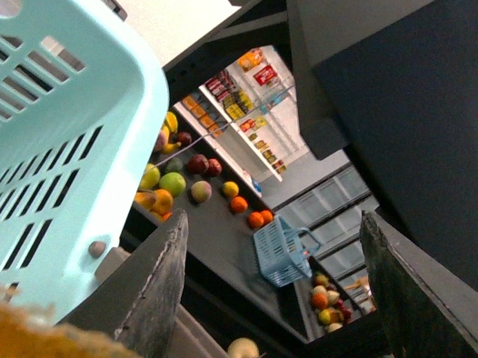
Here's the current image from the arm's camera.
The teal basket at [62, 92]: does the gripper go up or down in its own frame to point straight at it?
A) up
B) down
B)
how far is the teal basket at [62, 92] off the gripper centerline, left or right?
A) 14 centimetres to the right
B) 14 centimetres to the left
B)
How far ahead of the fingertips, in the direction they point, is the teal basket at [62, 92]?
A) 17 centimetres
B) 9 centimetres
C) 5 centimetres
A)
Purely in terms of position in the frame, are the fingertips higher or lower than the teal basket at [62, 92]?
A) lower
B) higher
A)
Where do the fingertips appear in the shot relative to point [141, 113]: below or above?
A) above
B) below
B)
